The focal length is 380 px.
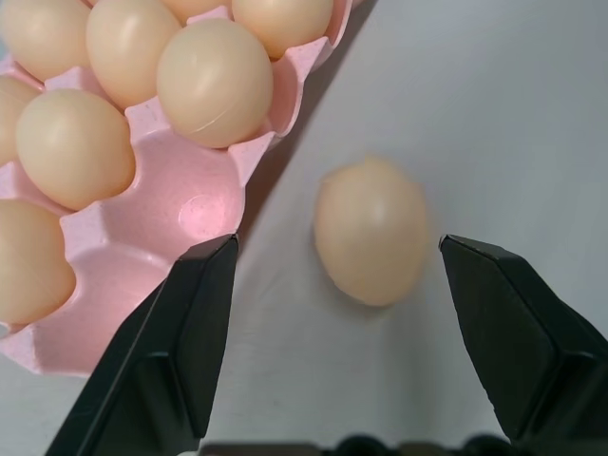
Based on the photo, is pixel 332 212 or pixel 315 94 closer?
pixel 332 212

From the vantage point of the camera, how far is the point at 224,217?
137mm

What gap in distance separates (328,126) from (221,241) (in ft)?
0.28

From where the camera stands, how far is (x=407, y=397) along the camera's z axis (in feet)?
0.39

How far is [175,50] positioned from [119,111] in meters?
0.04

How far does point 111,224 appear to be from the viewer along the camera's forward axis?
0.12 m

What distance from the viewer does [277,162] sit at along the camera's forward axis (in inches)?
6.33

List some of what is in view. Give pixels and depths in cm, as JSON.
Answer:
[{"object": "empty pink cup", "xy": [195, 212], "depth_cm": 14.2}]

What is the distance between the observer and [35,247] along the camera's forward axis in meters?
0.12

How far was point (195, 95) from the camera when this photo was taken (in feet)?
0.36

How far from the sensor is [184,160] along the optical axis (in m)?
0.14

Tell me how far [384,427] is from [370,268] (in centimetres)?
5.1

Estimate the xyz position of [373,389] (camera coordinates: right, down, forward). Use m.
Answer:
(0.023, 0.052, 0.120)

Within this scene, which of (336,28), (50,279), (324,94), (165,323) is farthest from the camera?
(324,94)

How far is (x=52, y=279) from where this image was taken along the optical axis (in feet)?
0.40

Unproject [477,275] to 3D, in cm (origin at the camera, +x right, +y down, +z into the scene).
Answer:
(4.0, 1.1, 8.6)

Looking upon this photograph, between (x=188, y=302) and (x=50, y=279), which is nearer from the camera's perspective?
(x=188, y=302)
